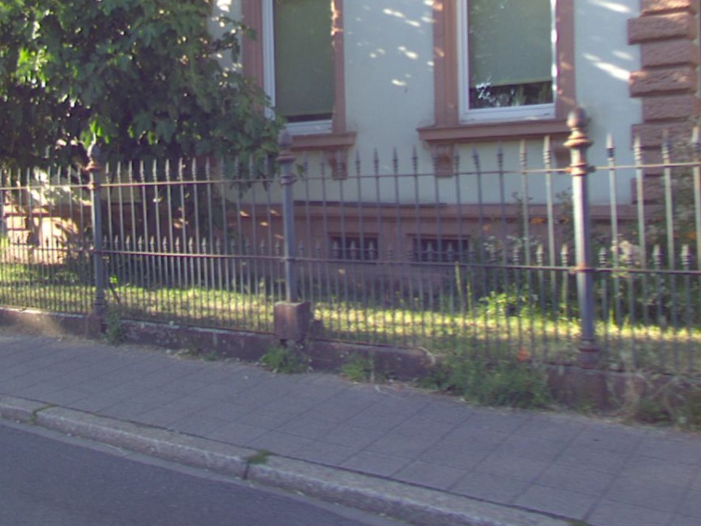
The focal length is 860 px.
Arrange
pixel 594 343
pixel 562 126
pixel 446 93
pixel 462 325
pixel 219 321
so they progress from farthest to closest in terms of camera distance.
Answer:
pixel 446 93
pixel 562 126
pixel 219 321
pixel 462 325
pixel 594 343

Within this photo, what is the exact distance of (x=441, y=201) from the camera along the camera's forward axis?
9302 millimetres

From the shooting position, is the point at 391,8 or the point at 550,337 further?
the point at 391,8

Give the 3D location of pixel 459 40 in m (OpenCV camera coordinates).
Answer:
(1.08, -2.23, 9.15)

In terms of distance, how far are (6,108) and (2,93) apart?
0.30 m

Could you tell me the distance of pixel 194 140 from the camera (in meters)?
8.38

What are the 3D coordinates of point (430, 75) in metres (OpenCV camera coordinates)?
(0.80, -1.90, 9.21)

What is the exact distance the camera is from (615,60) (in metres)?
8.37

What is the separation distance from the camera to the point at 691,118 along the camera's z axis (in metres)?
7.42

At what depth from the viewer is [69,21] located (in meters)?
8.25

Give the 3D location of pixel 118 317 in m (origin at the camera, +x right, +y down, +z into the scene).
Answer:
(-2.02, 0.47, 7.32)

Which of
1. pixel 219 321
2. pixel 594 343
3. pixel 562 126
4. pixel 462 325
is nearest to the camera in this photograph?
pixel 594 343

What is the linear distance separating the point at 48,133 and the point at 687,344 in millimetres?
5948

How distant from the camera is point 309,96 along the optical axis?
10453 millimetres

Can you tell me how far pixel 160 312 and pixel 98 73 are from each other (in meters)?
2.18

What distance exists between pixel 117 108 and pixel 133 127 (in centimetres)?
75

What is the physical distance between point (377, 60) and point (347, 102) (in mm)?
557

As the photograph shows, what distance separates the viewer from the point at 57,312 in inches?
310

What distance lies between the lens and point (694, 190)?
25.9 ft

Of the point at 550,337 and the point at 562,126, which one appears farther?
the point at 562,126

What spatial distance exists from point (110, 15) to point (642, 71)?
4753 mm

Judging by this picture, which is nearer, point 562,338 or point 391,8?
point 562,338

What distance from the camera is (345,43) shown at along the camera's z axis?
31.5 ft
